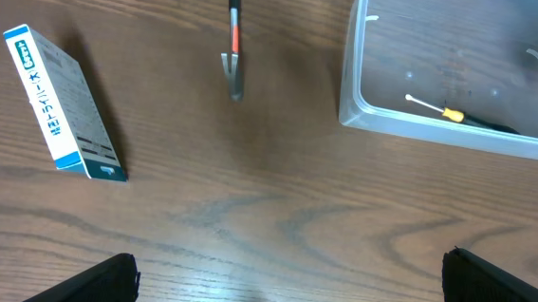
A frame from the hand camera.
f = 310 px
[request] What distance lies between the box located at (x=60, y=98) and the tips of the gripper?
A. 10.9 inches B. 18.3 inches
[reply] A. 10.9 inches
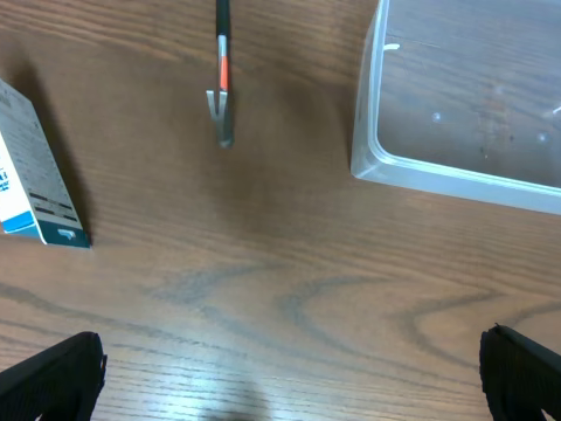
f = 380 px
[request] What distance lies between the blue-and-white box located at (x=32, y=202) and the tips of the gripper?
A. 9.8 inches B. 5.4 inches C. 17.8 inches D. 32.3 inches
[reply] A. 9.8 inches
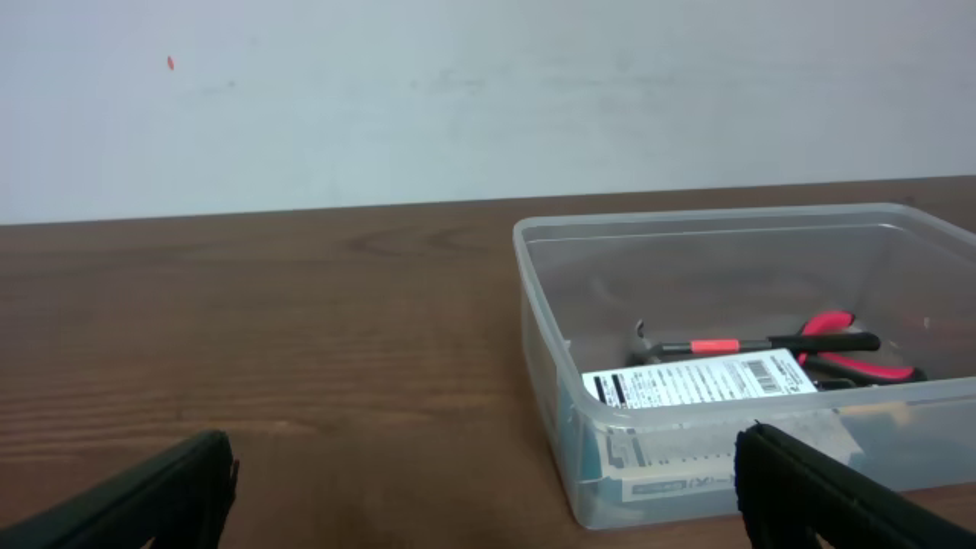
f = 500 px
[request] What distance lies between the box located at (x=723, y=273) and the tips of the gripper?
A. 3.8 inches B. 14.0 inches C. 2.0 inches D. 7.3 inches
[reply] B. 14.0 inches
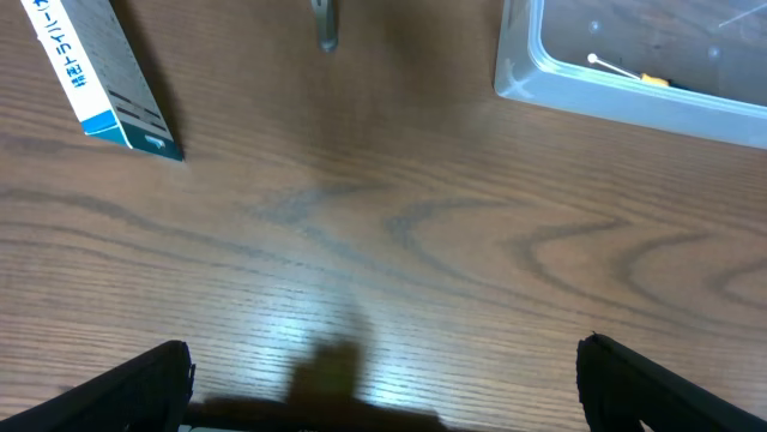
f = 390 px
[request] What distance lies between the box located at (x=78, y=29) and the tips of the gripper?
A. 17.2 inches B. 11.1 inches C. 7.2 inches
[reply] B. 11.1 inches
